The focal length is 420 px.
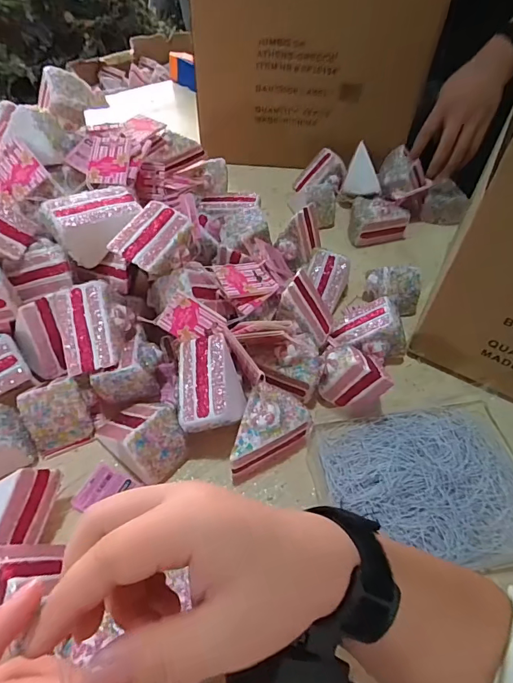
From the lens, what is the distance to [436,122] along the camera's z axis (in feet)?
2.104

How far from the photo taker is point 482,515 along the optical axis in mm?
403

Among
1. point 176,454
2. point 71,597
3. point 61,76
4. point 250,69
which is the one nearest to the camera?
point 71,597

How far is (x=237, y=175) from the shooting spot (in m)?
0.783

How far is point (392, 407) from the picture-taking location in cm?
48.4

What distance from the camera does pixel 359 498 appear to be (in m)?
0.397

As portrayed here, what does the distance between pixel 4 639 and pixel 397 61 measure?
83.9cm

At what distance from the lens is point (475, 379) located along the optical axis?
504 mm

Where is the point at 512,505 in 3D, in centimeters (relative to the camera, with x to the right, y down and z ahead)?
(25.3, 16.1, 41.6)

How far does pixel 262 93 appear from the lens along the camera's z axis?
0.740 metres

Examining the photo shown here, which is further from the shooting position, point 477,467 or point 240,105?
point 240,105

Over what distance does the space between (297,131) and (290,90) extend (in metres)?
0.072

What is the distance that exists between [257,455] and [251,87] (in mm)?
647

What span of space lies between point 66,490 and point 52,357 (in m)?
0.139

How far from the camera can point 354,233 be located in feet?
2.233

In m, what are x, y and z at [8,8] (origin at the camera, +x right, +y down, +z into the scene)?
(-1.220, -1.647, 2.073)

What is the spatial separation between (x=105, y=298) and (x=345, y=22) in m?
0.586

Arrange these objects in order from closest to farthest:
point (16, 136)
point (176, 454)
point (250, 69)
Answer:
point (176, 454), point (16, 136), point (250, 69)

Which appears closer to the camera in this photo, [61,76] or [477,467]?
[477,467]

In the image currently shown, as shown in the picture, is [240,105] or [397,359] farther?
[240,105]

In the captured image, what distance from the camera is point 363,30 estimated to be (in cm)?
65.2

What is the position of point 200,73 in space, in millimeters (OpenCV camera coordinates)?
(-96, -460, 715)

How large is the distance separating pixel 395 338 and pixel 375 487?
17.5 cm
